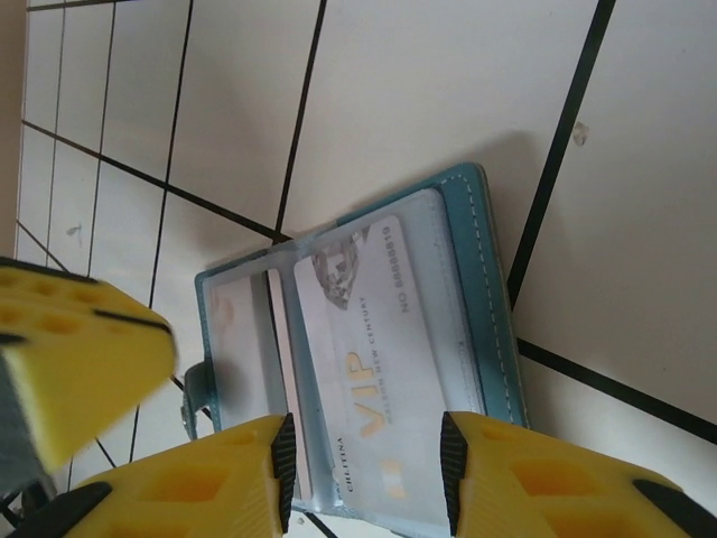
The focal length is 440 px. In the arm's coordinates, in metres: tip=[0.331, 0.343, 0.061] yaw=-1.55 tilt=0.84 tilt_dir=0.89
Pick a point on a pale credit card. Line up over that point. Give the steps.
Pale credit card: pixel (376, 376)
Going straight down, the gripper lands at: (449, 403)
Error right in the image ~ -0.025 m
Error up in the image ~ 0.005 m
Image right, in the arm's axes = (cos(yaw), sin(yaw)) = (cos(-1.55), sin(-1.55)) = (0.021, -1.000)
Image up, in the arm's axes = (-sin(yaw), cos(yaw)) = (1.000, 0.021)
Move = error right * image right + error up * image up = -0.025 * (0.021, -1.000) + 0.005 * (1.000, 0.021) = (0.004, 0.025) m
Goal = tip + move = (0.331, 0.343) + (0.004, 0.025) = (0.335, 0.368) m
Length of the move = sqrt(0.004**2 + 0.025**2) = 0.025 m
Lined up already (within 0.02 m)? 0.025 >= 0.02, so no
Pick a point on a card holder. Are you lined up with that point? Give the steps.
Card holder: pixel (364, 327)
Going straight down, the gripper lands at: (449, 403)
Error right in the image ~ -0.029 m
Error up in the image ~ 0.020 m
Image right, in the arm's axes = (cos(yaw), sin(yaw)) = (cos(-1.55), sin(-1.55)) = (0.021, -1.000)
Image up, in the arm's axes = (-sin(yaw), cos(yaw)) = (1.000, 0.021)
Move = error right * image right + error up * image up = -0.029 * (0.021, -1.000) + 0.020 * (1.000, 0.021) = (0.019, 0.029) m
Goal = tip + move = (0.331, 0.343) + (0.019, 0.029) = (0.350, 0.372) m
Length of the move = sqrt(0.019**2 + 0.029**2) = 0.035 m
Lined up (within 0.02 m)? 0.035 >= 0.02, so no
